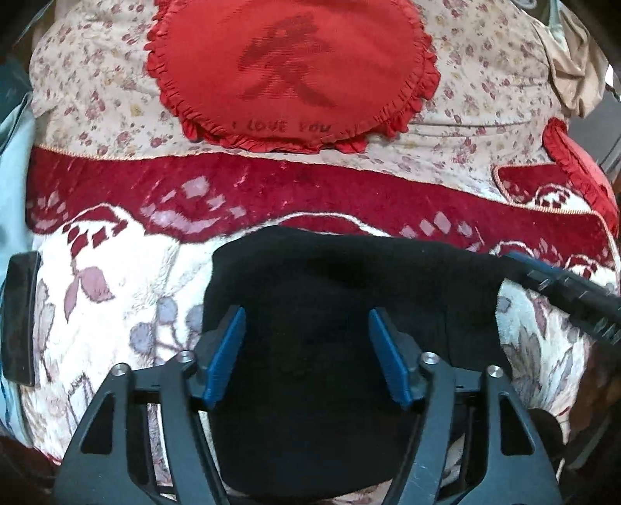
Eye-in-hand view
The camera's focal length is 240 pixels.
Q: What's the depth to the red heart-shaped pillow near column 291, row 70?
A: ~0.223 m.
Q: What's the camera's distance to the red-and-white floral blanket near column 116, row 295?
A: ~0.151 m.
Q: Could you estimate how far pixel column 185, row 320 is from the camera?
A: ~0.152 m.
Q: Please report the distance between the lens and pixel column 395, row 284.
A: ~0.133 m.
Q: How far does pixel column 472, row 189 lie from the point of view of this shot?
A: ~0.350 m.
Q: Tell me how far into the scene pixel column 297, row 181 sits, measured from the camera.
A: ~0.242 m.
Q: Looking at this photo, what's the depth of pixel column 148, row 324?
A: ~0.143 m.
